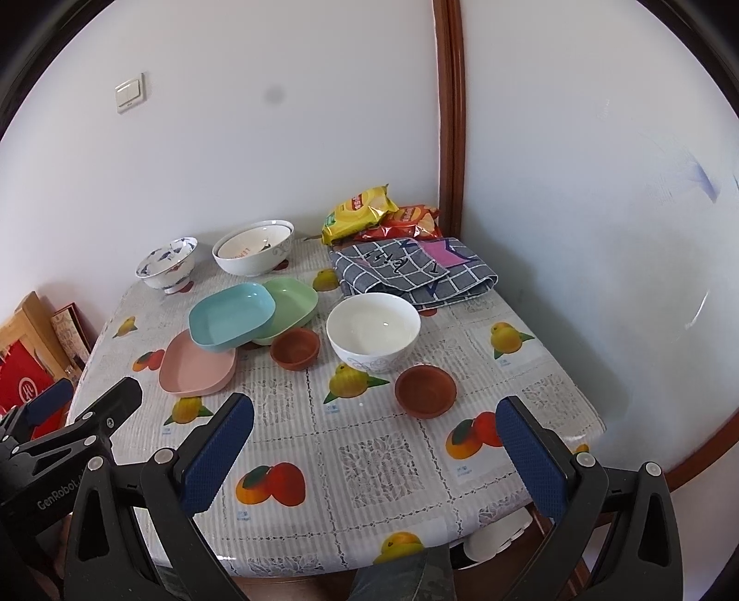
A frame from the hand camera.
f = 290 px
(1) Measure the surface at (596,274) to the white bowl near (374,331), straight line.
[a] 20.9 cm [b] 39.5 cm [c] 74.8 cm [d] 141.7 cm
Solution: b
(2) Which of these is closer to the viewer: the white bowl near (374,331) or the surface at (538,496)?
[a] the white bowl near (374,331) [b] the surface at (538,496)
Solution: b
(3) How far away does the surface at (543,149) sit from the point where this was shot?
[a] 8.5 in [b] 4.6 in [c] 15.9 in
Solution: c
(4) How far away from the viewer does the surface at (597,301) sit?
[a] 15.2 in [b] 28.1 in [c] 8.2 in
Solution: a
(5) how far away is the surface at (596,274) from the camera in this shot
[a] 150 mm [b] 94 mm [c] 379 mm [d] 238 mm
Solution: c
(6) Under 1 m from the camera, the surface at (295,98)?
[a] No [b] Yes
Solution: b
